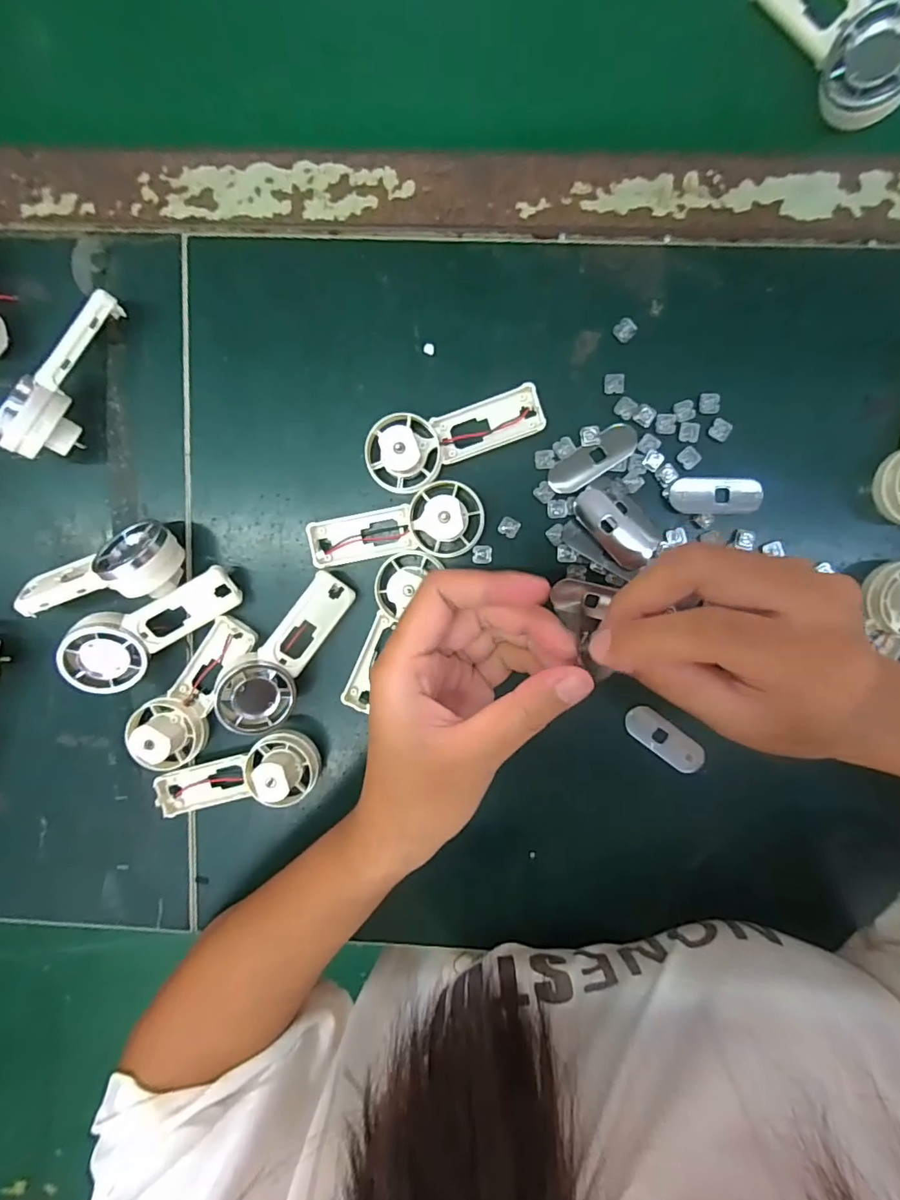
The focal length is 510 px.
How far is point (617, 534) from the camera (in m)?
0.271
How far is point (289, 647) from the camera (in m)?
0.267
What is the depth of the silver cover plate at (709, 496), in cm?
27.0
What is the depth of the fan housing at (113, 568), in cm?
27.3
